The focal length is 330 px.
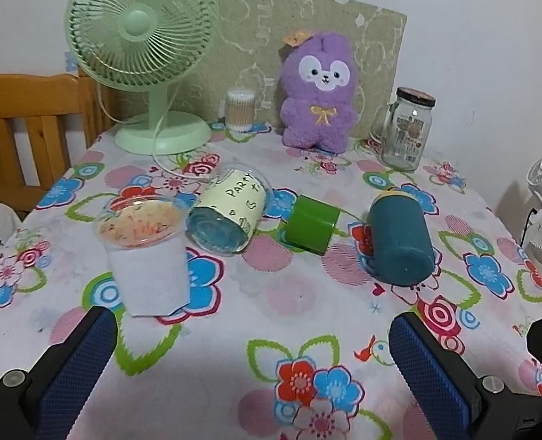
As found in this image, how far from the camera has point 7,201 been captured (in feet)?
2.208

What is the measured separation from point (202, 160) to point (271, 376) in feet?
1.169

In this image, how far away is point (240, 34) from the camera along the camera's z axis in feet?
1.783

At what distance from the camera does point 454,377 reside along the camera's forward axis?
71 millimetres

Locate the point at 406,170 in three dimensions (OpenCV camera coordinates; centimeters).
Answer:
(24.7, -8.8, 55.5)

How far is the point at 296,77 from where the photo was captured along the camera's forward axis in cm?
52.9

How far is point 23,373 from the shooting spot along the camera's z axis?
6.0 centimetres

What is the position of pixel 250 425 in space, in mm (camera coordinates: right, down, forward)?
(-12, 141, 192)

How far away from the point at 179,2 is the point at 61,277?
0.356m

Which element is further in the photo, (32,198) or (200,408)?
(32,198)

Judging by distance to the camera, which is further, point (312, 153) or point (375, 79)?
point (375, 79)

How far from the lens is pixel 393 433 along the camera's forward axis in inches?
7.55

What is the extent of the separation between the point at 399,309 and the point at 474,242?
0.681 ft

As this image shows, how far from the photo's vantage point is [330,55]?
52.6 centimetres

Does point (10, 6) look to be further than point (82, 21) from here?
Yes

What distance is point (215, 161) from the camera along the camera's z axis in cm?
49.5

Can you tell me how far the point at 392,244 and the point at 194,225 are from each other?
0.639 feet

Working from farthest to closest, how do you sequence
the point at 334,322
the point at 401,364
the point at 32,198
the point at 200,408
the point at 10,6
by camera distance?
the point at 32,198 > the point at 10,6 > the point at 334,322 > the point at 200,408 > the point at 401,364

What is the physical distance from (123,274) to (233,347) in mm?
102

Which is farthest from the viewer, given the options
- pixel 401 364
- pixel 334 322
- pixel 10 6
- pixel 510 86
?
pixel 510 86

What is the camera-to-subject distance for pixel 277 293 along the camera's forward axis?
0.296 meters

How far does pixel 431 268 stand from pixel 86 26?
0.511 m

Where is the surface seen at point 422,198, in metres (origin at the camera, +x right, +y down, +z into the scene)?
(0.242, -0.034, 0.483)
